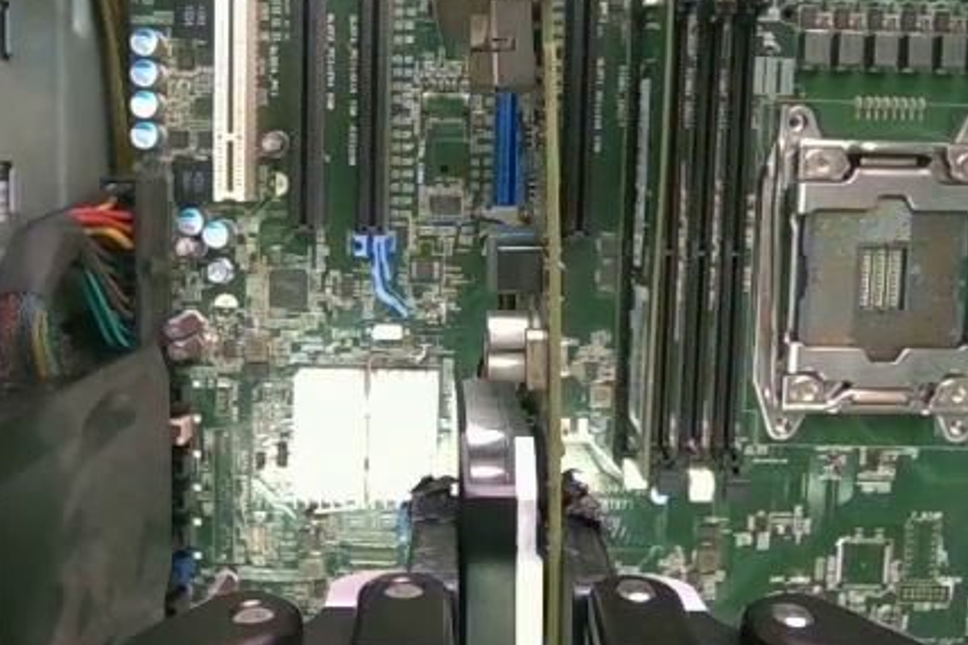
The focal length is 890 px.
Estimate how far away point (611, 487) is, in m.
0.280
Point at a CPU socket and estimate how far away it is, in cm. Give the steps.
Pixel: (880, 272)
Opposite edges: (878, 413), (885, 141)
Apparent size = sqrt((885 - 878)^2 + (413 - 141)^2) = 272 px
True size ≈ 8.3 cm
Depth = focal length * true size / apparent size = 890 * 8.3 / 272 = 27.2 cm
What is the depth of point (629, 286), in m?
0.273
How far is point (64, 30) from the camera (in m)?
0.242
